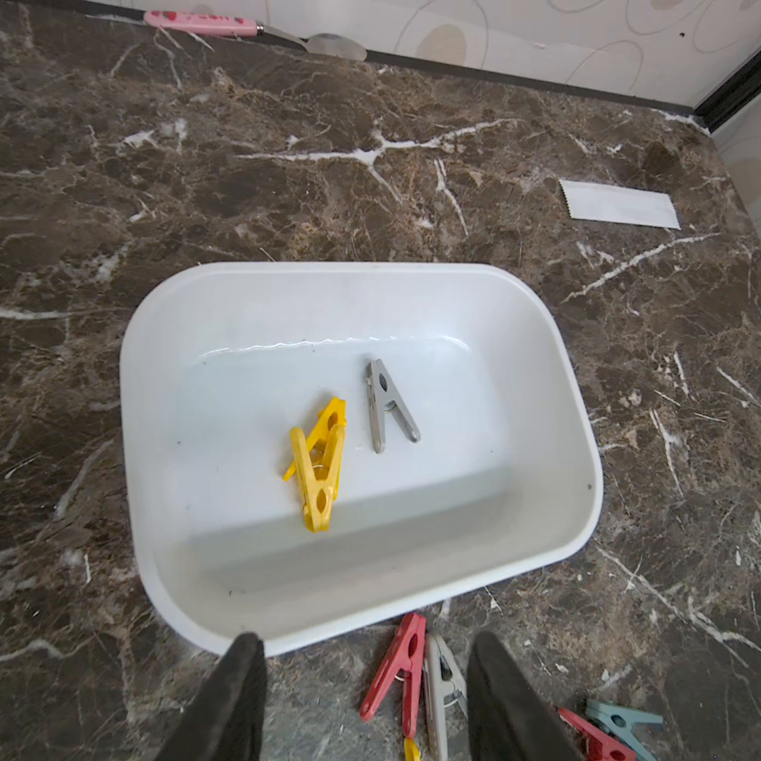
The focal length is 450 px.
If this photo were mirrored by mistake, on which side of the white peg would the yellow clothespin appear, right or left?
right
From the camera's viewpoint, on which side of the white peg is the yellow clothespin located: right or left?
left
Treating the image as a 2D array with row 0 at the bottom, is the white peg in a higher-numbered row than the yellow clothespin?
no
